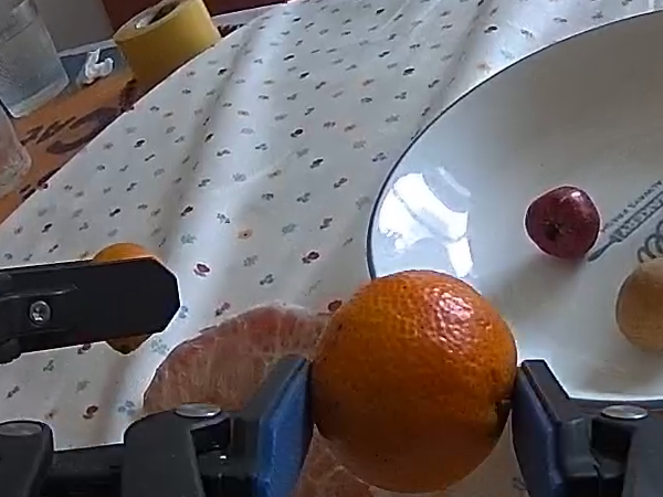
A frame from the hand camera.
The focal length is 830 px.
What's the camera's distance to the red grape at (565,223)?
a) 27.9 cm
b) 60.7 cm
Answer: a
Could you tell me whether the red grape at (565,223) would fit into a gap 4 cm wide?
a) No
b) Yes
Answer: b
